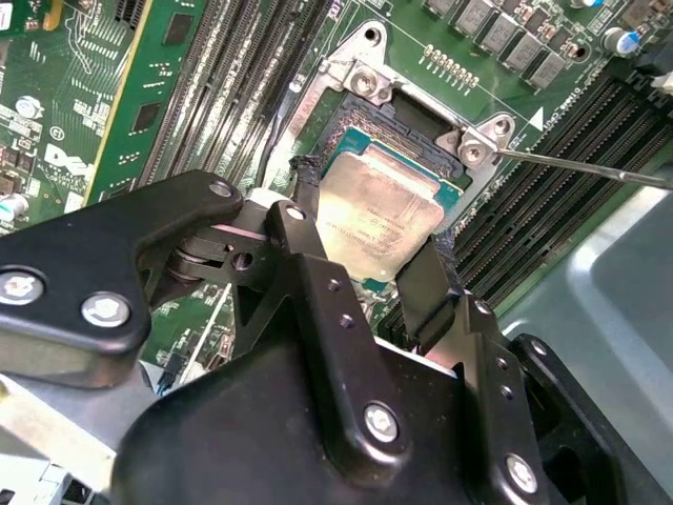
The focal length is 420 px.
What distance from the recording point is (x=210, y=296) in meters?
0.194

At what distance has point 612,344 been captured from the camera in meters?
0.146

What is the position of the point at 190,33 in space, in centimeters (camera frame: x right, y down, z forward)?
(-4.4, -6.7, 12.8)

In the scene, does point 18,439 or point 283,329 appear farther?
point 283,329

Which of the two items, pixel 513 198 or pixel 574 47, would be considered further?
pixel 513 198

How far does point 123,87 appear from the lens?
4.45 inches

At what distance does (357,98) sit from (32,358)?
0.119 metres

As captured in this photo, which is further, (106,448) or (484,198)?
(484,198)

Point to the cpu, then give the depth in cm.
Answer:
(389, 206), 14.2 cm

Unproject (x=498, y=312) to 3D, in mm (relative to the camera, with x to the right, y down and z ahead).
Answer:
(76, 29, 193)

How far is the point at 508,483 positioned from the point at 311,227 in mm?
70

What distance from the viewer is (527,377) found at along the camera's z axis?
10.8 centimetres

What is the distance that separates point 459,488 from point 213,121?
0.132 m

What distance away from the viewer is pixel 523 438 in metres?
0.075

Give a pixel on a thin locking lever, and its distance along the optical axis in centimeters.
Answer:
(588, 167), 11.2 centimeters

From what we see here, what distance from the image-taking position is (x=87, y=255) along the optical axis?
0.067m

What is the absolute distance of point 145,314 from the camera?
6.4 centimetres

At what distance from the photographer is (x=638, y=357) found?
0.447 feet

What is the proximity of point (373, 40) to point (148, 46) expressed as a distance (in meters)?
0.068
